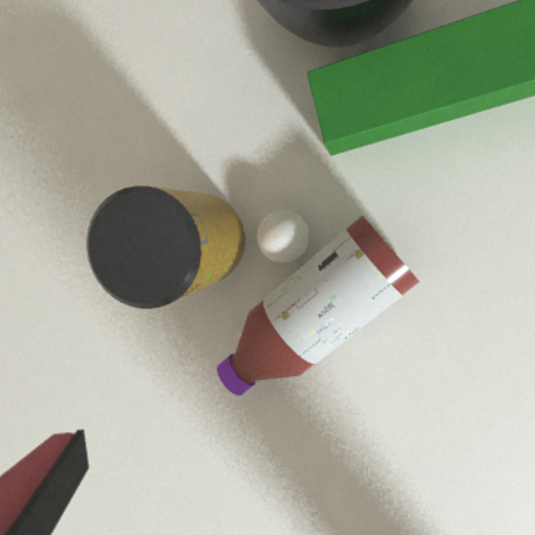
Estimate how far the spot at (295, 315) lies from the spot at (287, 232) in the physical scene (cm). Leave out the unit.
6.0

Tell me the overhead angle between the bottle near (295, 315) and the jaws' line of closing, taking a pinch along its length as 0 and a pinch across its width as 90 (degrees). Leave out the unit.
41

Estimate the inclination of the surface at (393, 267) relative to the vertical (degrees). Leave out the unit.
75

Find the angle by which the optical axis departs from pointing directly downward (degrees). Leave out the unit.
14

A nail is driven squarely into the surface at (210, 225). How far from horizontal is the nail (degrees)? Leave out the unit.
0

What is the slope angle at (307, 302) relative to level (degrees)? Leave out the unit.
20

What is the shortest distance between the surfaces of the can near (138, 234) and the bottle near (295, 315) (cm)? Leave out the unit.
3.3

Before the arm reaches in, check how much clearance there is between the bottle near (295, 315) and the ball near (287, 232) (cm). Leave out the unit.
0.8

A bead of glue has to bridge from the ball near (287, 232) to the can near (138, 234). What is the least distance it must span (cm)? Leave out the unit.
1.4

